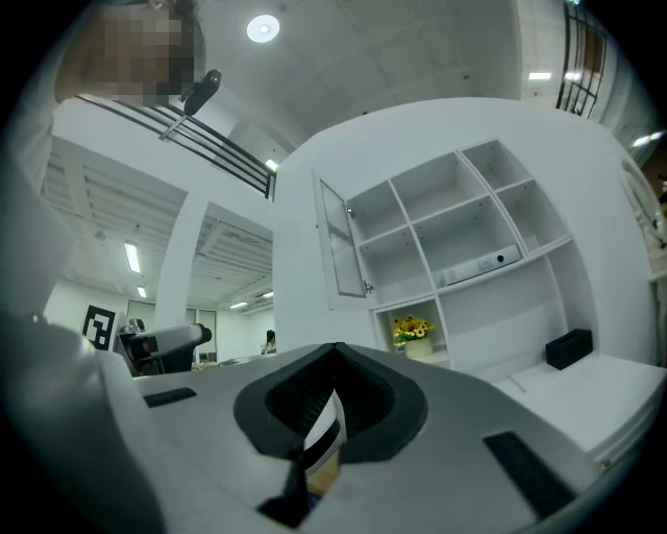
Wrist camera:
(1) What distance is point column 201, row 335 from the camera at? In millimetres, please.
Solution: 168
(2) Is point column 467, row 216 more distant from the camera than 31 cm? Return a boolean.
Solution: true
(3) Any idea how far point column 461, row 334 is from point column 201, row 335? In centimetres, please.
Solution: 95.9
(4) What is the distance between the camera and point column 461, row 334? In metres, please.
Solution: 0.622
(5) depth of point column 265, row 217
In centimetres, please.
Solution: 167.0
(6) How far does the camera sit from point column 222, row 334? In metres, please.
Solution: 4.955
